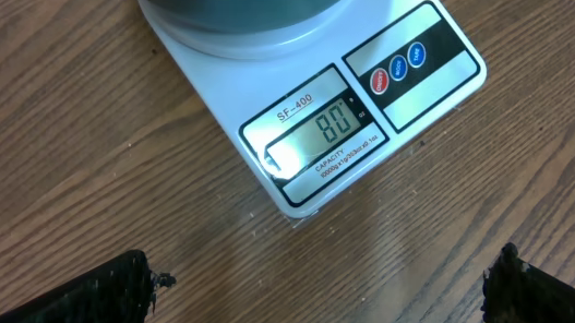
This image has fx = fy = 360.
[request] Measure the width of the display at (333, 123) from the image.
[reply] 2.0 cm
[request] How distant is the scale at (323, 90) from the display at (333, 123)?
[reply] 2.0 cm
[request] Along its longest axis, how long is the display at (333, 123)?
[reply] 5.2 cm
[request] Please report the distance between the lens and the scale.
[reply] 20.5 cm
